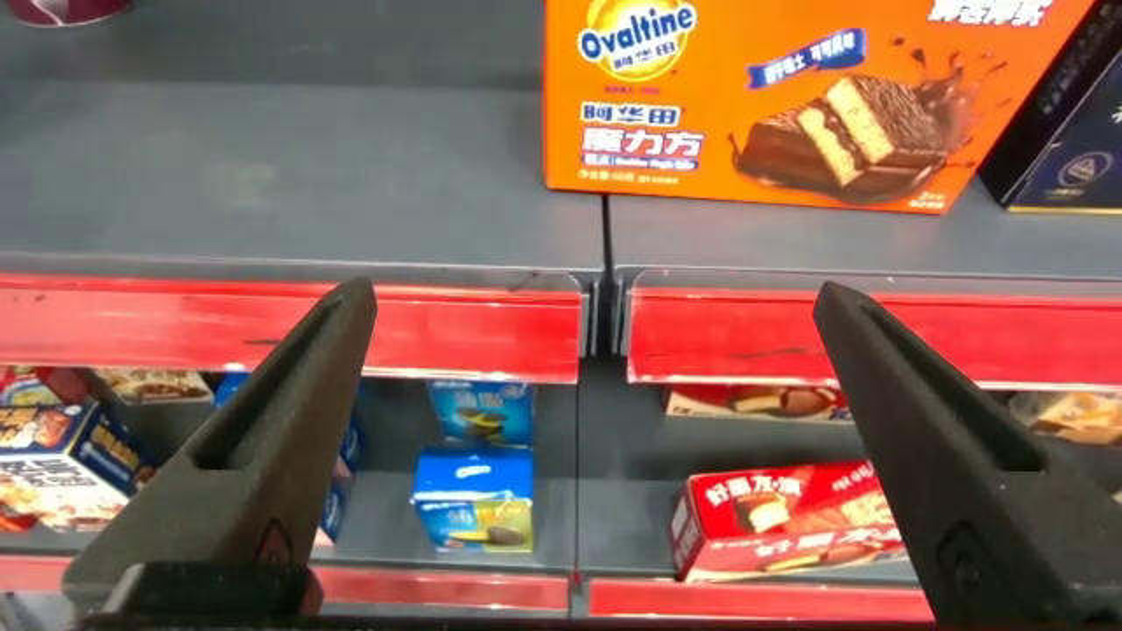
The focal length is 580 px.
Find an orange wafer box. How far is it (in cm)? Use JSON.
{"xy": [789, 97], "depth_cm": 21.5}
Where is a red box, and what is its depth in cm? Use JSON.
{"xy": [789, 517], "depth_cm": 47.6}
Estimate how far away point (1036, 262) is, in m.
0.232
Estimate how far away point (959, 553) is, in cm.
7.9
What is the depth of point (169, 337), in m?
0.240
